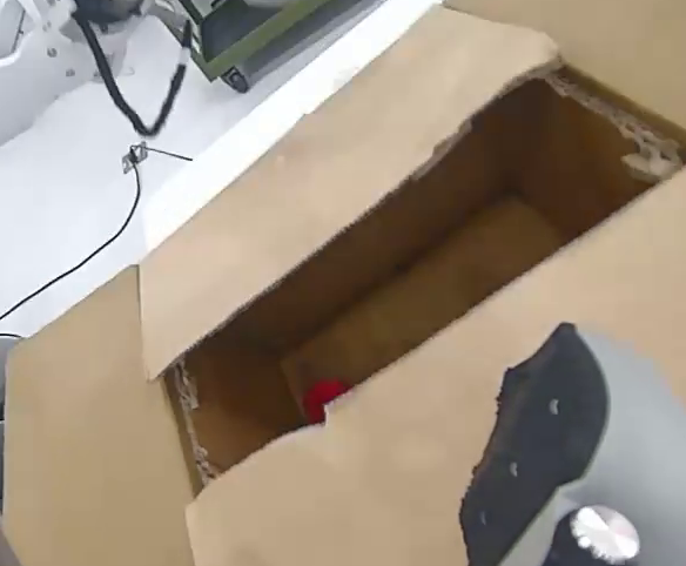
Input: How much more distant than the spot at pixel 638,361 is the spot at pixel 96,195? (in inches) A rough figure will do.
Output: About 77 in further away.
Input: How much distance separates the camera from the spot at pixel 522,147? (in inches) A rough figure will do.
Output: Close to 15 in.
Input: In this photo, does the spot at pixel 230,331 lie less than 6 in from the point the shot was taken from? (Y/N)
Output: N
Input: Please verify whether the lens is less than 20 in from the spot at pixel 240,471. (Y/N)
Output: Y
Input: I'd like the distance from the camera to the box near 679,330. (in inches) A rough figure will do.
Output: Close to 7 in.
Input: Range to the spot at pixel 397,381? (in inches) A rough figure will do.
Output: Close to 9 in.
